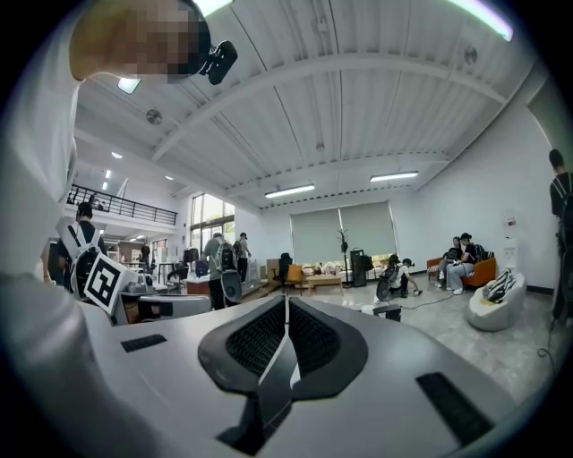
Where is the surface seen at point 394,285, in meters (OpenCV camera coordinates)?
(2.168, 1.109, 2.215)

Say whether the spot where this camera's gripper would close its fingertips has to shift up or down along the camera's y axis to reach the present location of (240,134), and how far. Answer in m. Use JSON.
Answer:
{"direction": "up", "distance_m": 1.507}

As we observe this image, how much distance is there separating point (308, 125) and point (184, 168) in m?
2.389

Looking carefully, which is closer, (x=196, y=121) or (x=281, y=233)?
(x=196, y=121)

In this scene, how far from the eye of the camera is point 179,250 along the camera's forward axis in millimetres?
6309

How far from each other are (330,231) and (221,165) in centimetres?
374.7

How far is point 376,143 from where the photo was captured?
1927 millimetres

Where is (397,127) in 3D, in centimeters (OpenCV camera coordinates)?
(176.3, -168.1, 148.8)

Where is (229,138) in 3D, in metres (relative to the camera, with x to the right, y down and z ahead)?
(-0.892, -1.435, 1.736)

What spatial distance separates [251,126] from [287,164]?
43.60 inches

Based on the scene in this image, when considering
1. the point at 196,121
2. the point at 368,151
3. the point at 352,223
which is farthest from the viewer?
the point at 352,223

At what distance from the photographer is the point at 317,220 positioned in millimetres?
4678

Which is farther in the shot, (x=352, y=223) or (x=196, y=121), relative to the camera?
(x=352, y=223)

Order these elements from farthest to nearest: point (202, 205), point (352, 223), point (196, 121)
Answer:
1. point (202, 205)
2. point (352, 223)
3. point (196, 121)

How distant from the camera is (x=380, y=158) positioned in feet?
7.385

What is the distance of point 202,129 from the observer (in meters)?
1.462

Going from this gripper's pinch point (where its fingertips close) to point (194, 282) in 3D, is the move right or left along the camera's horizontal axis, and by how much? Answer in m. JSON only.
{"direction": "left", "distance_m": 1.625}

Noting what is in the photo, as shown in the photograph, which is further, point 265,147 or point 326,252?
point 326,252

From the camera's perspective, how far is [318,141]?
198.6 centimetres

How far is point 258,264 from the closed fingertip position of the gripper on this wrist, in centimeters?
514.6

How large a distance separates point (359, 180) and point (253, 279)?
4901 millimetres

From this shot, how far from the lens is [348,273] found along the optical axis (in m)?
3.837

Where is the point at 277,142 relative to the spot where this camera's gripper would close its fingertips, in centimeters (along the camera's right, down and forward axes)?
(-16.8, -150.5, 186.0)

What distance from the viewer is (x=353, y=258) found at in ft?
12.004

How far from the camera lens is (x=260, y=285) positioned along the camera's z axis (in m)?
4.193

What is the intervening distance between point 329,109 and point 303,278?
3828 mm

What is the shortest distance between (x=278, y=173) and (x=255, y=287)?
3367mm
